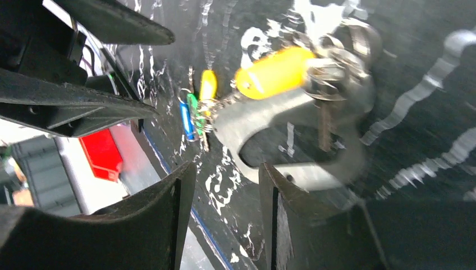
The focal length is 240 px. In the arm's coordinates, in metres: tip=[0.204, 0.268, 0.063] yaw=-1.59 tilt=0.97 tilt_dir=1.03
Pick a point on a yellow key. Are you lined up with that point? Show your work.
Yellow key: pixel (273, 76)
Where the gripper would land, going straight down: (280, 142)
Gap right in the picture: about 0.009 m (measured parallel to the ground, though from here the point appears left of the landing spot)
Gap up in the picture: about 0.052 m
Picture right, in the arm's axes = (cos(yaw), sin(yaw)) = (cos(-1.59), sin(-1.59)) = (-0.019, -1.000)
Picture up, in the arm's axes = (-sin(yaw), cos(yaw)) = (1.000, -0.019)
Move = gap right * picture right + gap up * picture up = 0.009 * (-0.019, -1.000) + 0.052 * (1.000, -0.019) = (0.052, -0.010) m
Target = tip + move = (0.204, 0.268) + (0.052, -0.010) = (0.256, 0.258) m
Length of the move = sqrt(0.052^2 + (-0.010)^2) = 0.053 m
Lined up (within 0.02 m)? 0.053 >= 0.02, so no
